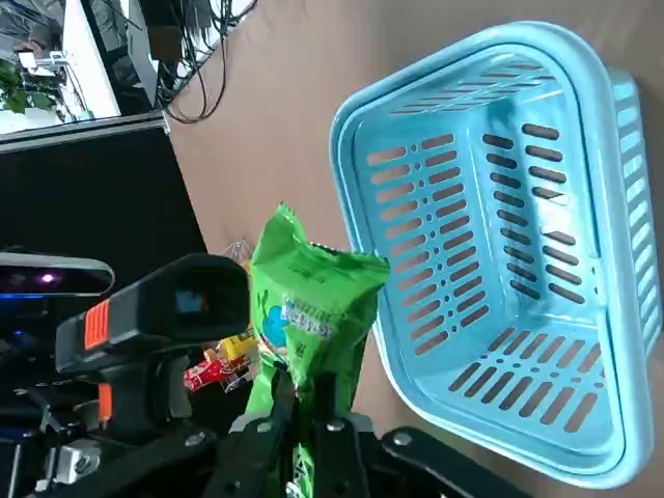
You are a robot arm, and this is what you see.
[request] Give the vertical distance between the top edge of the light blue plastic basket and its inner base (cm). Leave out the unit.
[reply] 17.7
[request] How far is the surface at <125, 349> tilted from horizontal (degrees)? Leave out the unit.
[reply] 60
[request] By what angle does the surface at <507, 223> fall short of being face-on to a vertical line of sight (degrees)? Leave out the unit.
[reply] 2
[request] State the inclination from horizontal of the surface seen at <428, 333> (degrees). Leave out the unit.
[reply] 85
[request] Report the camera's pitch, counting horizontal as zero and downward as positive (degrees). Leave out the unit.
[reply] 33
